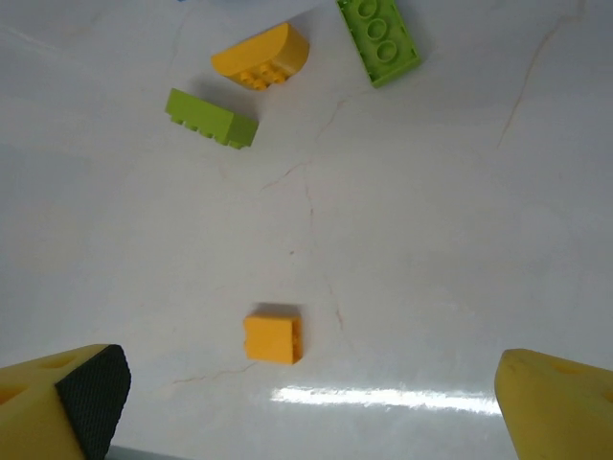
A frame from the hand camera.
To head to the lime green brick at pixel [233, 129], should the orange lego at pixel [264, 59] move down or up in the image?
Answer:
Down.
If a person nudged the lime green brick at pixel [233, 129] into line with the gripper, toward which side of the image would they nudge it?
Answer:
Right.
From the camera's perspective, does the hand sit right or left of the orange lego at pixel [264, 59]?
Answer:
Right.
